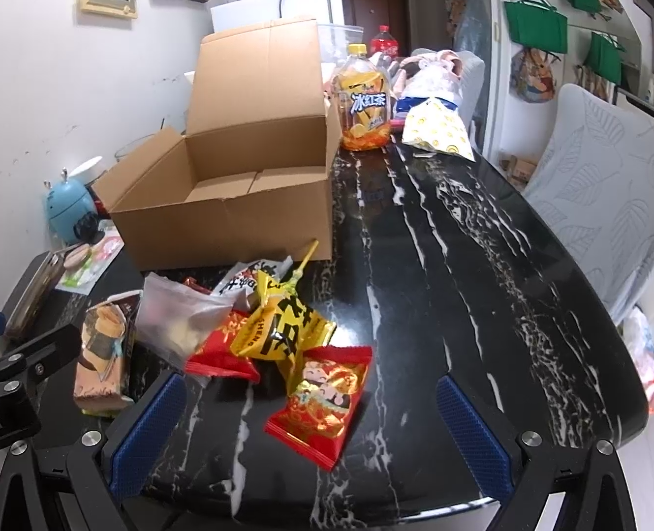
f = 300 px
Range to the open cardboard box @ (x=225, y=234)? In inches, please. roughly 10.9 in
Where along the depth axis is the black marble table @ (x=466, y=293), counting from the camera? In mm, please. roughly 260 mm
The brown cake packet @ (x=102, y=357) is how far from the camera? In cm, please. roughly 18.7 cm
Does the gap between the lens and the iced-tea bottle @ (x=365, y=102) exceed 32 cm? yes
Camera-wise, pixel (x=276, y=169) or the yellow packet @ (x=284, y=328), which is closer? the yellow packet @ (x=284, y=328)
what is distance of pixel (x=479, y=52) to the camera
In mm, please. roughly 1566 mm
